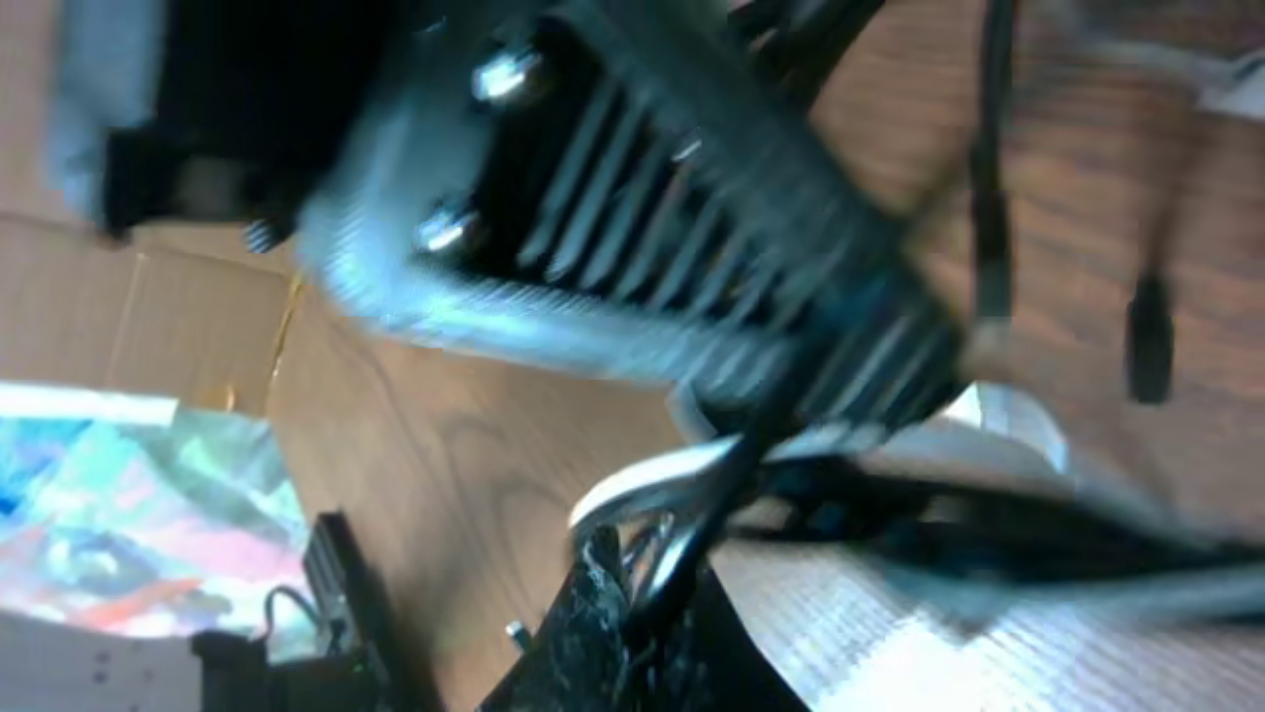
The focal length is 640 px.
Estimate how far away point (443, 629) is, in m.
0.47
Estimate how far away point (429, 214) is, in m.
0.09
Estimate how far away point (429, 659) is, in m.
0.47
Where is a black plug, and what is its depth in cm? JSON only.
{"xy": [1149, 339], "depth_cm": 19.3}
